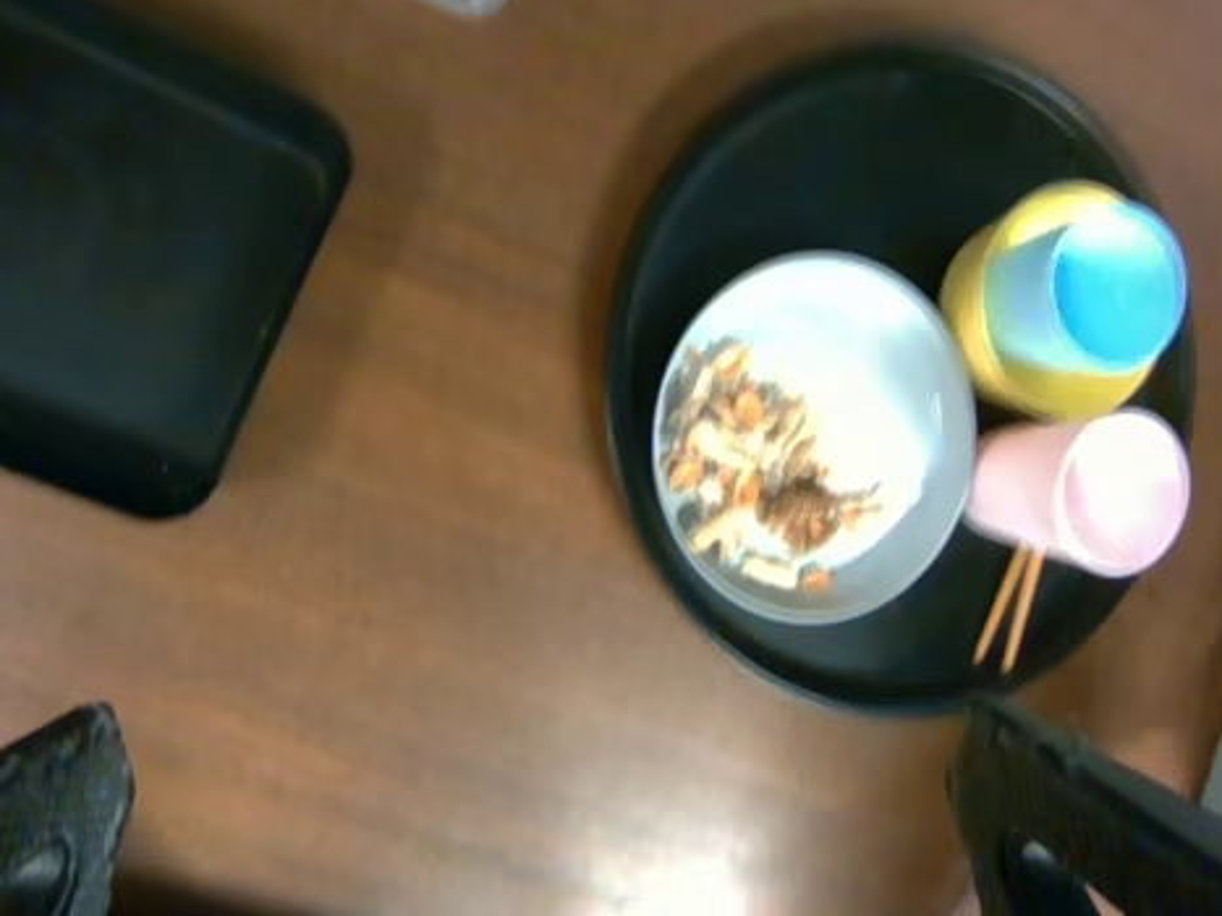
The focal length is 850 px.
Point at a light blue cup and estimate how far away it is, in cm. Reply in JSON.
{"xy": [1087, 286], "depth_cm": 41.3}
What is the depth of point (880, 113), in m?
0.457
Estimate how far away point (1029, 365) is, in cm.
42.3
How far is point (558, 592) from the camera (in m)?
0.424
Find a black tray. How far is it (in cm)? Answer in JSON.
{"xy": [24, 197], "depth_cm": 35.8}
